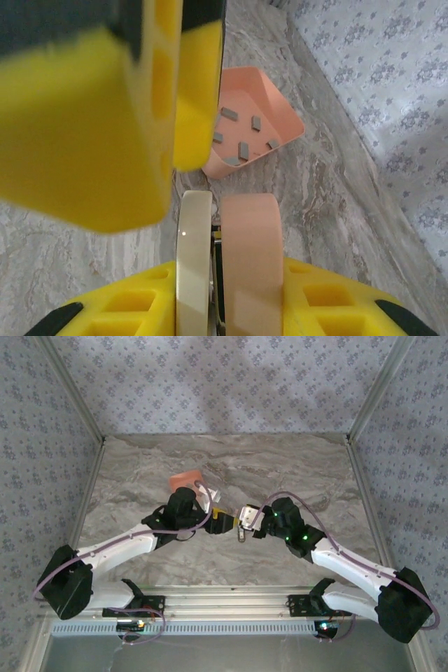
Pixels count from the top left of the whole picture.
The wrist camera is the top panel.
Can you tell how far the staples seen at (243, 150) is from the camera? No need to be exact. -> 368 mm
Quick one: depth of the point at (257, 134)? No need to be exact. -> 407 mm
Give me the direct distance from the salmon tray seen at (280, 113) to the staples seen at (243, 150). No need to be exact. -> 100 mm
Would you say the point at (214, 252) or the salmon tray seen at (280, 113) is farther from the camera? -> the salmon tray seen at (280, 113)
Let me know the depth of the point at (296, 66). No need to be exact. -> 596 mm
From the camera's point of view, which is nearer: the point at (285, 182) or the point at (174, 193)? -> the point at (174, 193)
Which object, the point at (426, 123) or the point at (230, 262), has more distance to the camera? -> the point at (426, 123)
